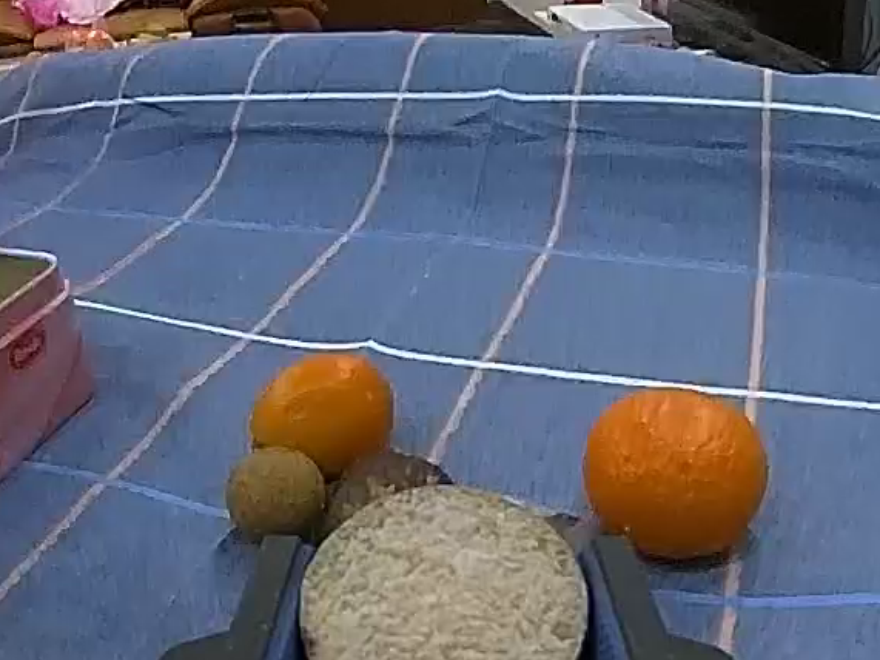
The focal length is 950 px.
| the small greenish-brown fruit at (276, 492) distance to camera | 9.3 inches |
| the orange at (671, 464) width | 1.8 inches |
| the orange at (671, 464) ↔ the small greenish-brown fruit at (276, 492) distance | 3.9 inches |
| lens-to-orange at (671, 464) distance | 8.6 inches |
